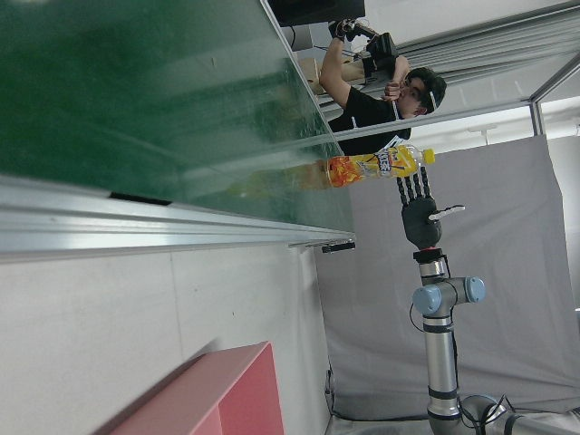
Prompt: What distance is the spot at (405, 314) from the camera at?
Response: 164 cm

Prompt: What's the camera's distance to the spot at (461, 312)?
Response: 160 cm

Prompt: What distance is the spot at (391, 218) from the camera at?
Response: 166 cm

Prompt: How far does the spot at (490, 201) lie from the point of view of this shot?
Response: 159 cm

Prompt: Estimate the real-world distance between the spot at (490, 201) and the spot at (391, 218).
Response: 37 cm

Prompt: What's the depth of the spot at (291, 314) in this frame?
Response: 120 cm

